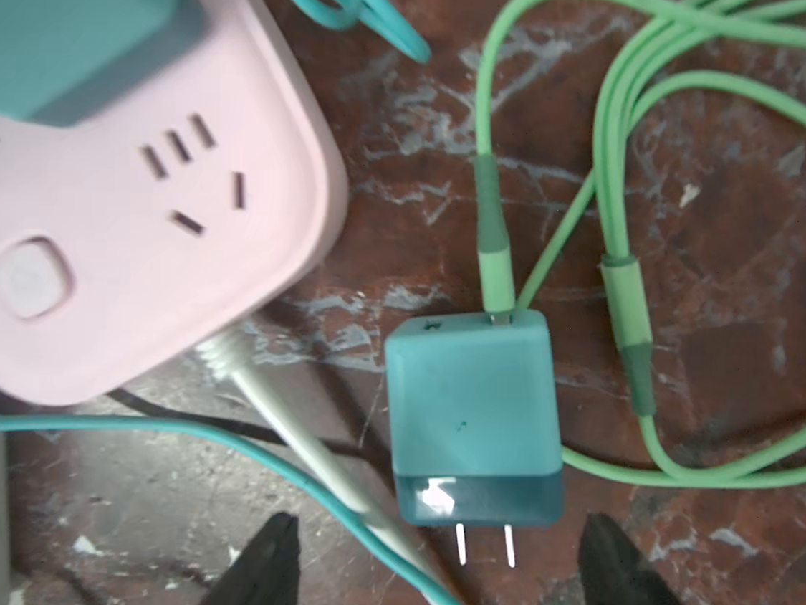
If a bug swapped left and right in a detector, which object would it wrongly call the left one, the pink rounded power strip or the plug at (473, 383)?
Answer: the plug
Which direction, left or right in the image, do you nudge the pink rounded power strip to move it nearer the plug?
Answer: right
